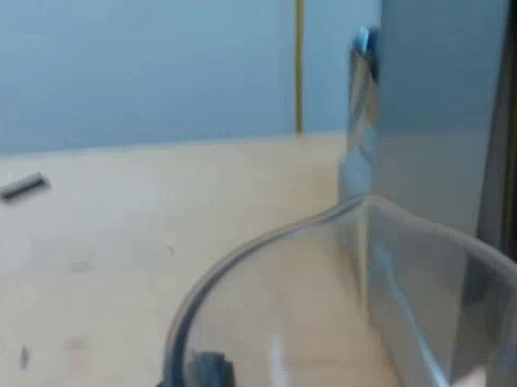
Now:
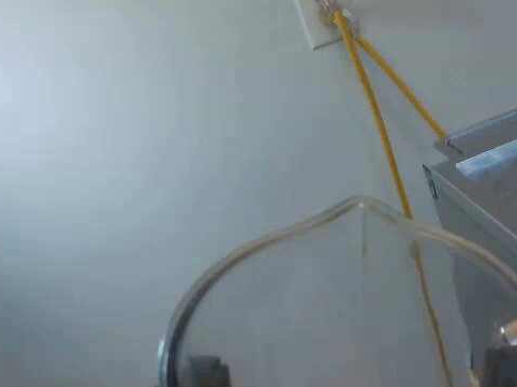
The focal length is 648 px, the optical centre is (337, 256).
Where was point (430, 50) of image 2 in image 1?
out of view
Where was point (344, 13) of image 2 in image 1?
out of view
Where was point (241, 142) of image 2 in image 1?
out of view
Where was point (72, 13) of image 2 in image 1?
out of view
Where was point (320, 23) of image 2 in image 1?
out of view
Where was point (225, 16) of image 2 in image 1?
out of view
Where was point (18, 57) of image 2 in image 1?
out of view
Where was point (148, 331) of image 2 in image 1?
out of view
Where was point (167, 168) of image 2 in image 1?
out of view
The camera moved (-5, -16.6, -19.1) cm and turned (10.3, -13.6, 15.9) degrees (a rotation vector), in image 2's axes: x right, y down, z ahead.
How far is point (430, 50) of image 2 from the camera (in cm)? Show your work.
Same point in image 1: out of view, so can't triangulate
Depth: about 105.5 cm
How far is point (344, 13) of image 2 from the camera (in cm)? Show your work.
Same point in image 1: out of view, so can't triangulate
Depth: about 99.9 cm
